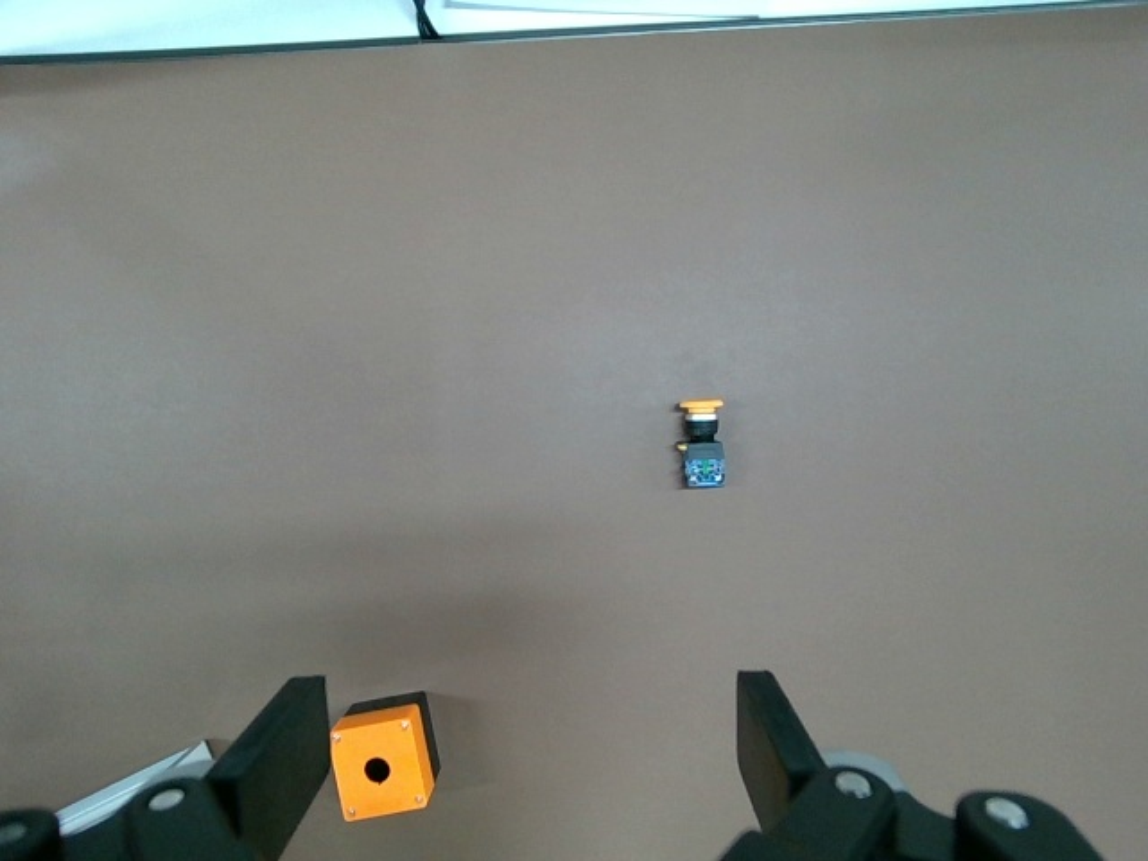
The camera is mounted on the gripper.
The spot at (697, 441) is 2 cm above the table.
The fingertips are 47 cm off the table.
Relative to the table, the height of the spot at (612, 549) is 0 cm.
